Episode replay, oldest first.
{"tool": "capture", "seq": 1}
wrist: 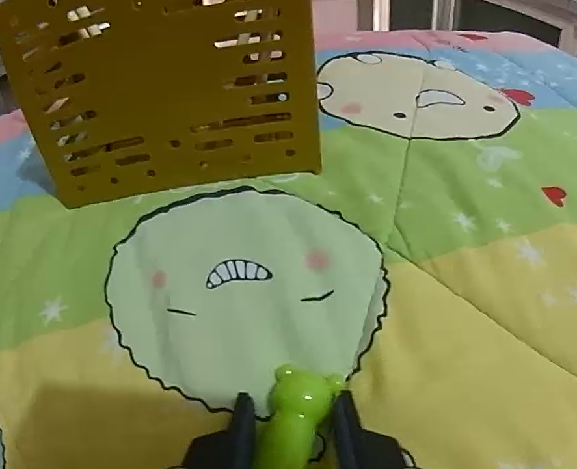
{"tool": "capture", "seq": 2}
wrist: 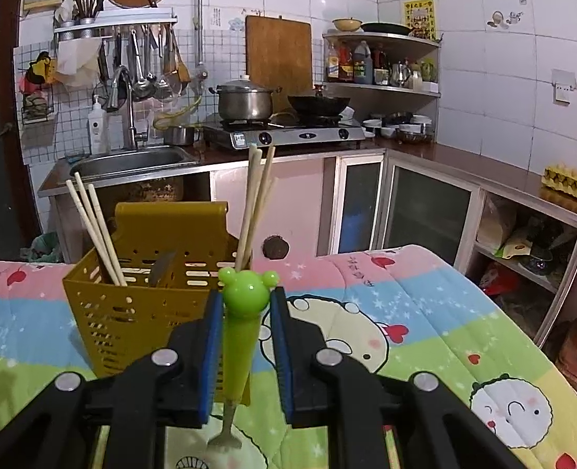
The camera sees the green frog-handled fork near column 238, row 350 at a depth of 134 mm.
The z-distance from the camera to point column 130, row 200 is 1044 mm.
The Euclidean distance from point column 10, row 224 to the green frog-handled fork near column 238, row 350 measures 1771 mm.
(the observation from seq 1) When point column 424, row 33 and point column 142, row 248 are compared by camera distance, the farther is point column 424, row 33.
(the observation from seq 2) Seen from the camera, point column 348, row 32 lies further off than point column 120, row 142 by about 275 mm.
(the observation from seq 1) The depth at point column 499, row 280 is 143 mm.
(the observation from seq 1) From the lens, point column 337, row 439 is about 94 mm away.
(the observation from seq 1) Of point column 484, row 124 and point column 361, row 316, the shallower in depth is point column 361, row 316.
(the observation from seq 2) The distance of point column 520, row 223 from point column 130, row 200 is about 1739 mm.
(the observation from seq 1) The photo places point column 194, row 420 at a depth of 115 mm.
